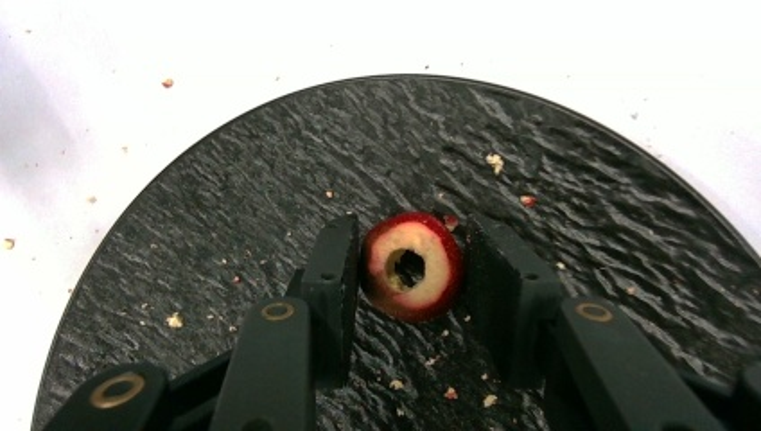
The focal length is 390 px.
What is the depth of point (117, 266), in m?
0.12
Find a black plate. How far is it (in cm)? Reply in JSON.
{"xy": [384, 139], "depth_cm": 11.8}
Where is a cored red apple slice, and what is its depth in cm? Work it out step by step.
Location: (410, 250)
Edges: (411, 212), (411, 322)
Size in the image = 322 - 212 = 110 px
Real size ~ 2.4 cm
Distance from the camera = focal length * real size / size in the image = 390 * 2.4 / 110 = 8.5 cm
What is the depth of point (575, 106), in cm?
12.7
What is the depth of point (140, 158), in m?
0.15
